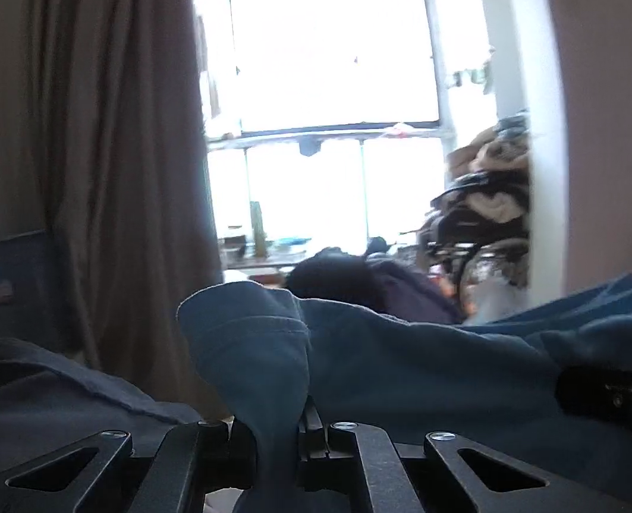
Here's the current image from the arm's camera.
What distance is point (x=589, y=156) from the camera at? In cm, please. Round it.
Point (x=589, y=156) is at a depth of 132 centimeters.
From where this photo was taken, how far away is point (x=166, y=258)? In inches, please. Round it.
Looking through the camera, point (x=166, y=258) is about 50 inches away.
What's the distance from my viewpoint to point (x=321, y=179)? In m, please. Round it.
Looking through the camera, point (x=321, y=179) is about 2.91 meters away.
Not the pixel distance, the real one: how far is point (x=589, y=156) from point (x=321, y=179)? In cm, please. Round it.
The segment joining point (x=589, y=156) and point (x=321, y=179) has a length of 184 centimeters.
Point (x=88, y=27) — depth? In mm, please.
Looking through the camera, point (x=88, y=27) is about 1096 millimeters away.
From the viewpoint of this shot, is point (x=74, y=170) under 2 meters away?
Yes.
